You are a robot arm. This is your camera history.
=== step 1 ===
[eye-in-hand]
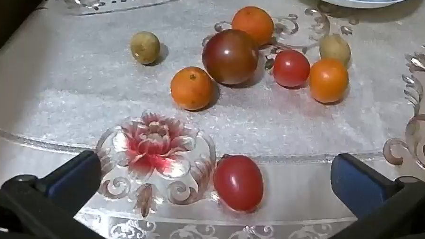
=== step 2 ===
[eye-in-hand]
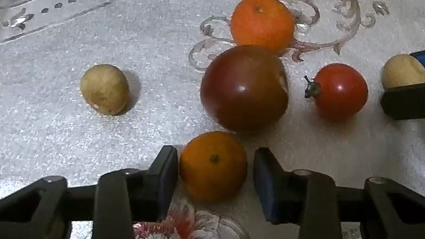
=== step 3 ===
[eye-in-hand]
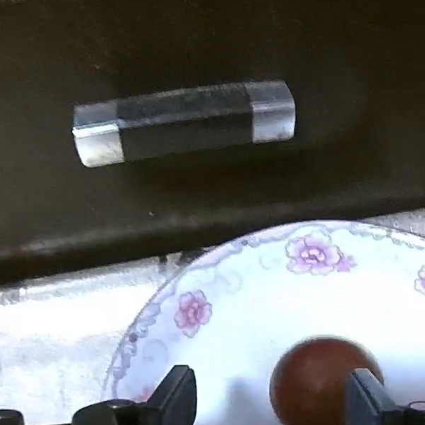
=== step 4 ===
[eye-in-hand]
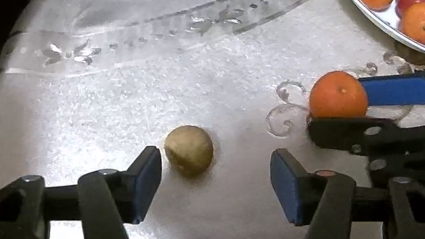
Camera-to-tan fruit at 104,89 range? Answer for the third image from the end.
Roughly 16.6cm from the viewpoint.
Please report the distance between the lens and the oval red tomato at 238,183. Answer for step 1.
The depth is 19.4cm.
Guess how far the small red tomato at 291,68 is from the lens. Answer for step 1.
I'd say 25.5cm.
